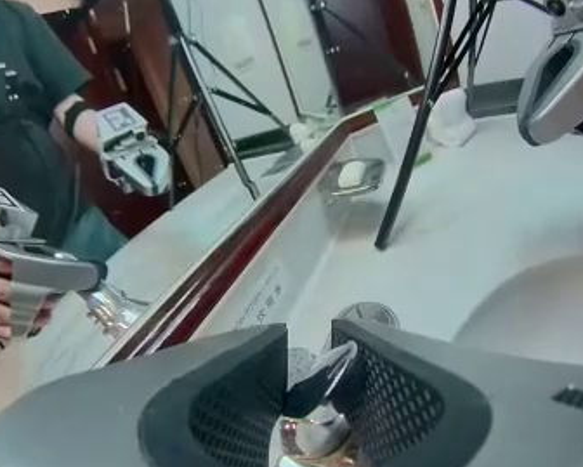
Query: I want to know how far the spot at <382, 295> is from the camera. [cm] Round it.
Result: The camera is 28 cm from the spot at <382, 295>.
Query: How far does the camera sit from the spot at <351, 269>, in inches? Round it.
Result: It's roughly 13 in from the lens.
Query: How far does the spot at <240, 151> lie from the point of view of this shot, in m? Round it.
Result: Somewhere near 0.95 m.
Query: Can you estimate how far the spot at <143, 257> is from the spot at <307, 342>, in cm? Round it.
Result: I get 48 cm.
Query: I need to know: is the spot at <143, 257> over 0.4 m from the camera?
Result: Yes.
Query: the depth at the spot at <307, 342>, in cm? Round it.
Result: 26 cm.
